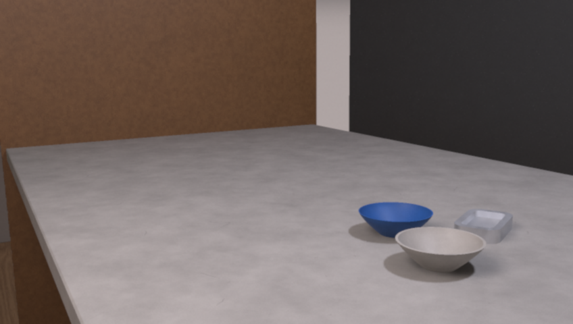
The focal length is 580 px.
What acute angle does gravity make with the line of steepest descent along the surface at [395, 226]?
39°
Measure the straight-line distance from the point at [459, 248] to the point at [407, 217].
121 millimeters
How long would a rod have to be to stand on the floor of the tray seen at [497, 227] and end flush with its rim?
8 millimeters
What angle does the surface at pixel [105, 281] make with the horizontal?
0°
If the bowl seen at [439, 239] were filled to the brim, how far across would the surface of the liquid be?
82 millimeters
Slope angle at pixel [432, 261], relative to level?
46°
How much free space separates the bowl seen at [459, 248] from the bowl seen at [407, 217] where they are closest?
26 millimeters
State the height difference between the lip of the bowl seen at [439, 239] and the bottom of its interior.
22 millimeters
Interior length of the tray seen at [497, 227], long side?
69 millimeters
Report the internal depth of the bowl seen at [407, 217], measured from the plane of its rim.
21 millimeters
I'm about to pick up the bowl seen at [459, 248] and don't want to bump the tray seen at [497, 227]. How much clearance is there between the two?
52 millimeters
